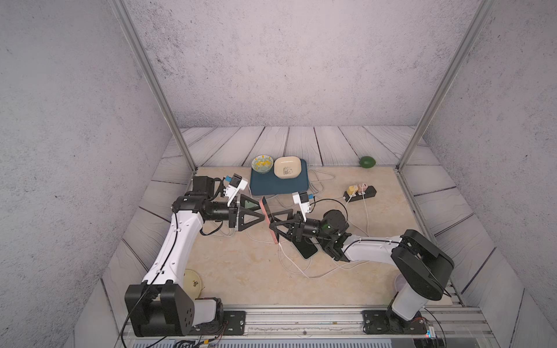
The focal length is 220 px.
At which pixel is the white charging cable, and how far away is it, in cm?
(305, 265), 87.9 cm
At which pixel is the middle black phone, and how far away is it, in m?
(304, 246), 0.906 m
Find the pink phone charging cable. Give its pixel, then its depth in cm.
(341, 268), 86.5 cm
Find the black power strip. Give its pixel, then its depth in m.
(370, 191), 1.090 m
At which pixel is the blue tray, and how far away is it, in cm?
(261, 184), 114.4 cm
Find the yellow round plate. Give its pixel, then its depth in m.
(191, 283), 0.830 m
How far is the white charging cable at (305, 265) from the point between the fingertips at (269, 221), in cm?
31.4
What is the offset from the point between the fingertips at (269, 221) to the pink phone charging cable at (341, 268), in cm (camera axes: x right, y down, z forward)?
27.4, 22.0, 17.8
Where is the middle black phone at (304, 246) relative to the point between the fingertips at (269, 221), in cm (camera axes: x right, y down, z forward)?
13.0, 14.1, 21.8
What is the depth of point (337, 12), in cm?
74.2
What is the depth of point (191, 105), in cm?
99.0
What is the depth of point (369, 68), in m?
0.878
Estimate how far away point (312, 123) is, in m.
1.068
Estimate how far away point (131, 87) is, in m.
0.782
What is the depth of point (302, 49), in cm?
82.5
